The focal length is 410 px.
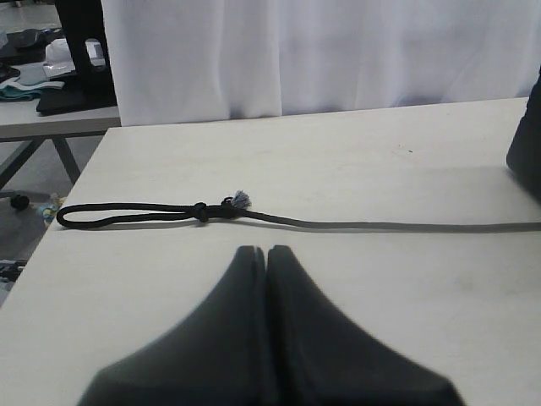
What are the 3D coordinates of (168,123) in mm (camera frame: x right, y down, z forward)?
(-163, -98, 679)

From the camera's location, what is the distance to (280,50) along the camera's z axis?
0.635 meters

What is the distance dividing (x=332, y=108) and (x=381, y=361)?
2.144 ft

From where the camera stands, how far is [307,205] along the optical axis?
467 millimetres

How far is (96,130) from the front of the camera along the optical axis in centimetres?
72.0

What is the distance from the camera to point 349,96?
0.684 meters

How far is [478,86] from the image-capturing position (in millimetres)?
694

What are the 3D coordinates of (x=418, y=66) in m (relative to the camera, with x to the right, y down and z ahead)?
(0.241, -0.189, 0.672)

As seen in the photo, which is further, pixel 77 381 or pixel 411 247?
pixel 411 247

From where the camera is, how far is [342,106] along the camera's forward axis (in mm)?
692

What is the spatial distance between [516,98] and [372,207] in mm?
421

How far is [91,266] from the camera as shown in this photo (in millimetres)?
403

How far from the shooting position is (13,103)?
78.7 cm

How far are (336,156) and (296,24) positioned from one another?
21.3 centimetres

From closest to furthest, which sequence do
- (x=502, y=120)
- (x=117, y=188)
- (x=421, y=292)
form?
(x=421, y=292) → (x=117, y=188) → (x=502, y=120)

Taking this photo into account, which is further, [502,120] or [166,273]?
[502,120]

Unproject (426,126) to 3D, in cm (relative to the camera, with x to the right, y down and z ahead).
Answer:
(23.4, -8.5, 62.2)

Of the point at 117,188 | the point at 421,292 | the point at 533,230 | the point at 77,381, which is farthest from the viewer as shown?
the point at 117,188

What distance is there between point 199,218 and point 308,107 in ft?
1.066

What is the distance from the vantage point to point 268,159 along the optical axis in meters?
0.562

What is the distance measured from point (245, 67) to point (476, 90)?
386mm

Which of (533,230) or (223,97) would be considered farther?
(223,97)

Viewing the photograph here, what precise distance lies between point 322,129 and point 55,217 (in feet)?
1.242
